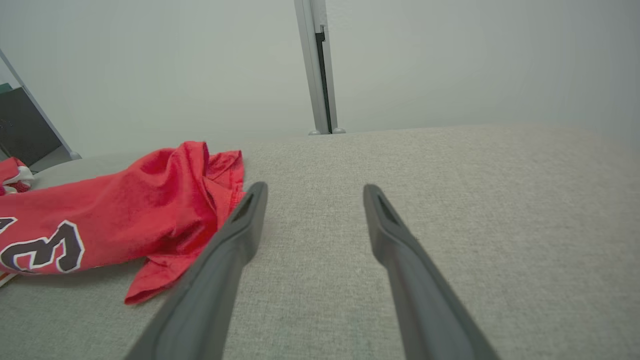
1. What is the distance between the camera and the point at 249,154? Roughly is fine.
The camera is 36 centimeters from the point at 249,154.
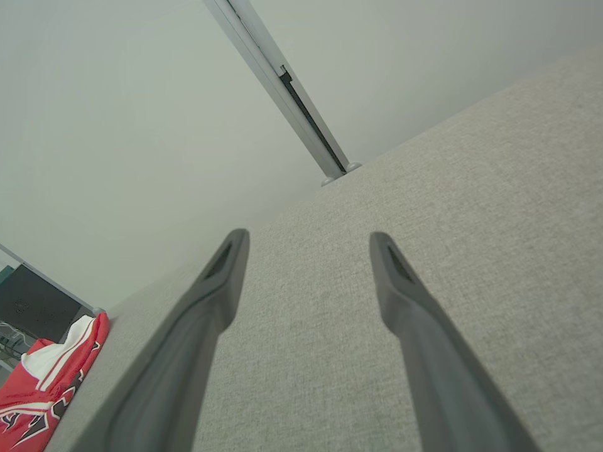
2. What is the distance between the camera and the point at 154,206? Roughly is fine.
The camera is 80 centimeters from the point at 154,206.
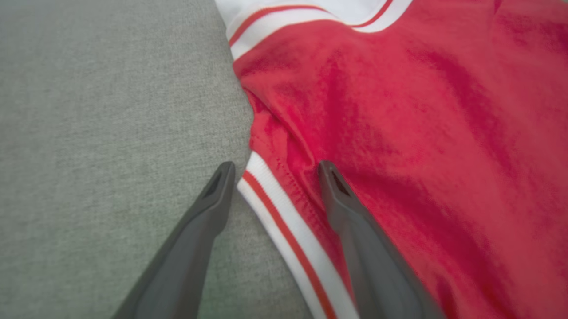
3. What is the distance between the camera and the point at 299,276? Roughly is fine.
The camera is 8 centimeters from the point at 299,276.
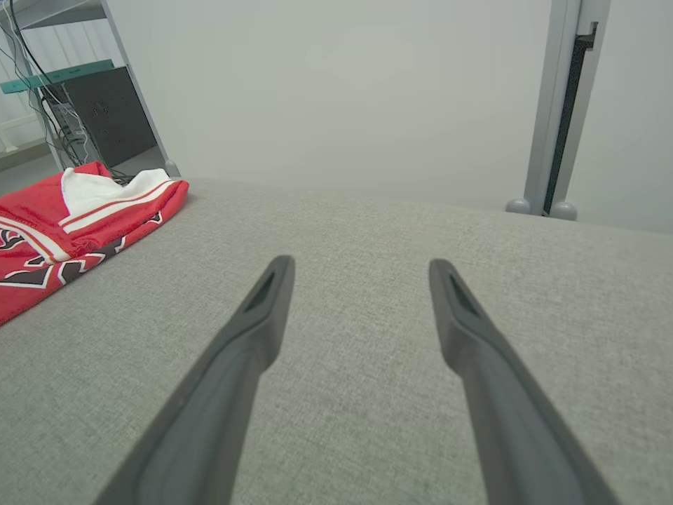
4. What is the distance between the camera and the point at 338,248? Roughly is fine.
The camera is 28 centimeters from the point at 338,248.
